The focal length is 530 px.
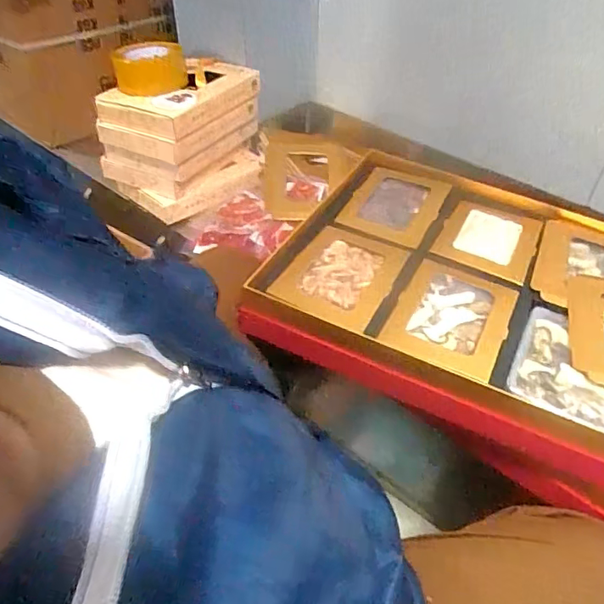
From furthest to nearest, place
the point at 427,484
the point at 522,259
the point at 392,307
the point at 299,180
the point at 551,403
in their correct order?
1. the point at 299,180
2. the point at 427,484
3. the point at 522,259
4. the point at 392,307
5. the point at 551,403

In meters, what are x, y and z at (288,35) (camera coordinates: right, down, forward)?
(-0.026, -0.504, 1.000)

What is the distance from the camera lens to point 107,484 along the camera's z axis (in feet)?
0.541

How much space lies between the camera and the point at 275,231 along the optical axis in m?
0.945

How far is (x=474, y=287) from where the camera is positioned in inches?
27.59

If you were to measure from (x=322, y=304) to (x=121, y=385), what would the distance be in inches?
18.00

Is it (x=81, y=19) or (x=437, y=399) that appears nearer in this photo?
(x=437, y=399)

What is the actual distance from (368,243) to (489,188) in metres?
0.245

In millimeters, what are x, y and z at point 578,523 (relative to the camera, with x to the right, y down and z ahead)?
(288, 231, 556)

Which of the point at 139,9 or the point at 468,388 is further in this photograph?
the point at 139,9

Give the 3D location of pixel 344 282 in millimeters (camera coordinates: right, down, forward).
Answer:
(55, -25, 686)

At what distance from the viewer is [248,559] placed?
0.205 meters

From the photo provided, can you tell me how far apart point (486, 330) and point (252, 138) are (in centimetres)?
65.3

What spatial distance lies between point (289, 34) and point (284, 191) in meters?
0.291

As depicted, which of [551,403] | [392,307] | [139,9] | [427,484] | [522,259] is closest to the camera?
[551,403]

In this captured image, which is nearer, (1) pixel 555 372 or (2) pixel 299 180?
(1) pixel 555 372

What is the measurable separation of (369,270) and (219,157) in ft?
1.452

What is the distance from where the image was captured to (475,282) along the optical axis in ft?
2.320

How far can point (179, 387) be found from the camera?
0.222m

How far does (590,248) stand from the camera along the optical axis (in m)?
0.770

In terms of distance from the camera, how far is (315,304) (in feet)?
2.137

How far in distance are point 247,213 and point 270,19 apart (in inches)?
13.97

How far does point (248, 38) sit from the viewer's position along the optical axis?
3.423ft
